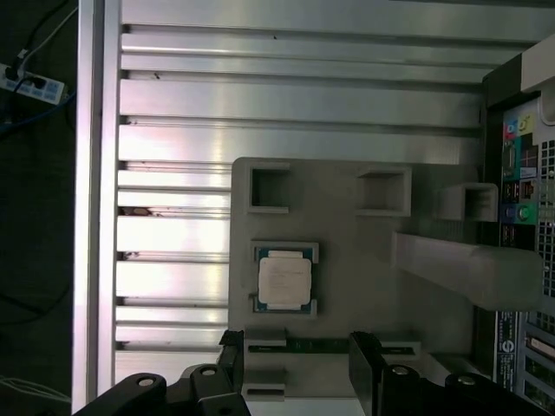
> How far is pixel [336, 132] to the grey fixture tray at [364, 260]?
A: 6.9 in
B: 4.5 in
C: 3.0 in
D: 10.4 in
B
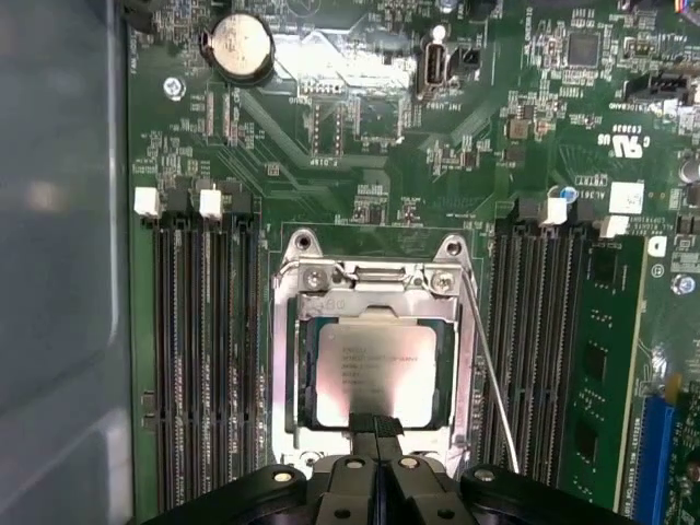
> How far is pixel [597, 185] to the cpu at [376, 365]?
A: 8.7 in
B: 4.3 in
B
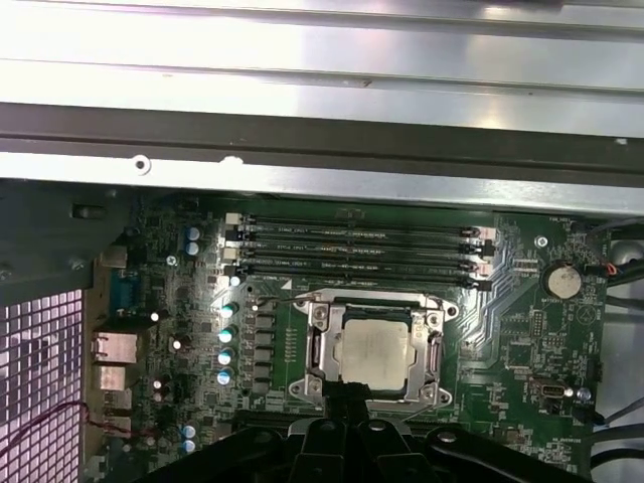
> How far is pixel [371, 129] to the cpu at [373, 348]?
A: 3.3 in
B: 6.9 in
B
